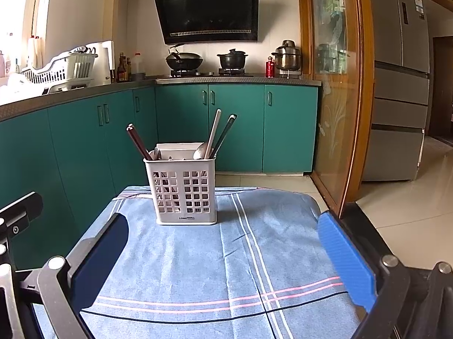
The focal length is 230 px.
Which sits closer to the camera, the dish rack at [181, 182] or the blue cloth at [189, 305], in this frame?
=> The blue cloth.
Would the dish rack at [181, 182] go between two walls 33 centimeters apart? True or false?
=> True.
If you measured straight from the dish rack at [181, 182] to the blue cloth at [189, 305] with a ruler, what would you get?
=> Approximately 9.5 inches.
